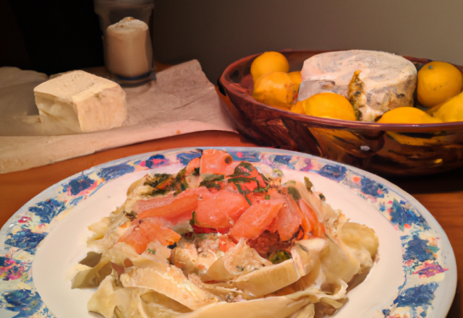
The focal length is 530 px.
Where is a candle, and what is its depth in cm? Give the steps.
Pixel: (129, 48)
Edge pixels: (126, 17), (131, 76)
Span in the image = √((131 - 126)² + (76 - 17)²) = 59 px
True span ≈ 9.1 cm
Distance from the camera = focal length × true span / span in the image = 530 × 9.1 / 59 = 81.7 cm
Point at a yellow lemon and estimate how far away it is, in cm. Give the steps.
Pixel: (407, 116)
Edge pixels: (383, 115), (441, 121)
Span in the image = √((441 - 383)² + (121 - 115)²) = 58 px
True span ≈ 5.6 cm
Distance from the camera = focal length × true span / span in the image = 530 × 5.6 / 58 = 51.2 cm
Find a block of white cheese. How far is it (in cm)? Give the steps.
Pixel: (362, 80)
Edge pixels: (301, 73), (415, 86)
Span in the image = √((415 - 301)² + (86 - 73)²) = 115 px
True span ≈ 12.1 cm
Distance from the camera = focal length × true span / span in the image = 530 × 12.1 / 115 = 55.8 cm
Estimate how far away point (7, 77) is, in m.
0.84
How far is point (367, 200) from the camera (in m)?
0.44
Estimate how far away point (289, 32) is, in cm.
86.3
